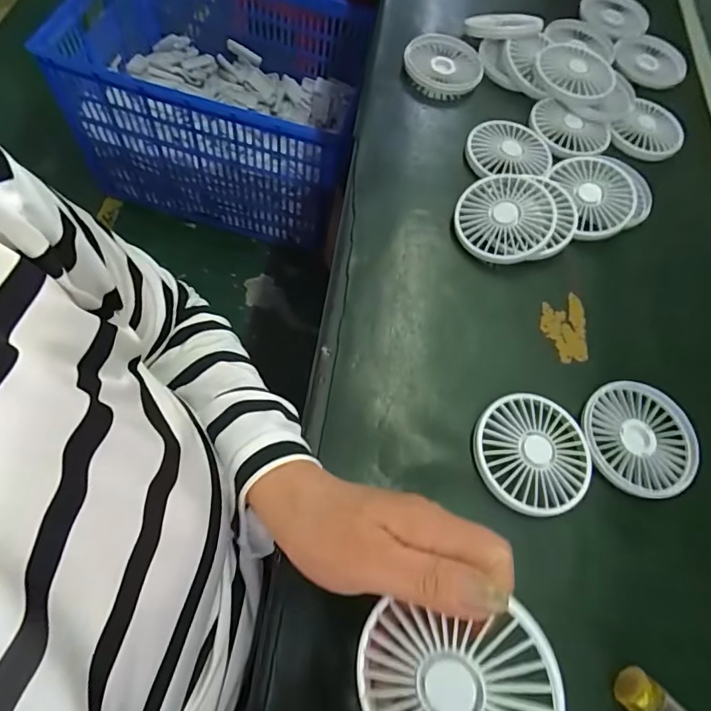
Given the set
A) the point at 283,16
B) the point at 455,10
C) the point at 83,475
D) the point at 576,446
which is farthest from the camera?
the point at 283,16

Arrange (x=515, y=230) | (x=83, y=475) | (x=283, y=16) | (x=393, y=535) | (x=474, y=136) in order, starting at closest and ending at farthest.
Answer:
(x=83, y=475) → (x=393, y=535) → (x=515, y=230) → (x=474, y=136) → (x=283, y=16)

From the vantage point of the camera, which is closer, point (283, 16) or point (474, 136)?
point (474, 136)

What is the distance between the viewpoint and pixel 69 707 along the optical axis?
0.164 meters

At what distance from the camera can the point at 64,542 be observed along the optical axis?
17.4 cm

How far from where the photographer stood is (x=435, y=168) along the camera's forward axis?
0.480 metres

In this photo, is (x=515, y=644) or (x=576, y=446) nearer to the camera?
(x=515, y=644)

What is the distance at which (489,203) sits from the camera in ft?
1.430

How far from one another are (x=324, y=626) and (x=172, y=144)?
3.429 feet

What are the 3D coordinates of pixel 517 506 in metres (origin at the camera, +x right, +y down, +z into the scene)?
(0.114, 0.106, 0.333)

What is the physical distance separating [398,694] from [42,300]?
0.743ft

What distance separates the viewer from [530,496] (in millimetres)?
334

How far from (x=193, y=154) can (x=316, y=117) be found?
39.0cm

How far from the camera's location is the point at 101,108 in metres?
0.985

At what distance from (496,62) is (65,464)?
1.955ft

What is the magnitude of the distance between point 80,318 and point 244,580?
8.32 inches

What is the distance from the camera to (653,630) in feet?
1.036

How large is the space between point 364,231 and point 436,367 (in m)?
0.147

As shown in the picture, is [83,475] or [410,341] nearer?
[83,475]

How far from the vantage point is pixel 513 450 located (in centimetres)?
34.6

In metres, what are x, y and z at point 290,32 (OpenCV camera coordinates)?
(-0.165, -0.821, 1.196)

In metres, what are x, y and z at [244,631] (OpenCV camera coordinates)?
(-0.075, 0.186, 0.319)

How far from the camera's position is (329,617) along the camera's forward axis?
1.015 feet
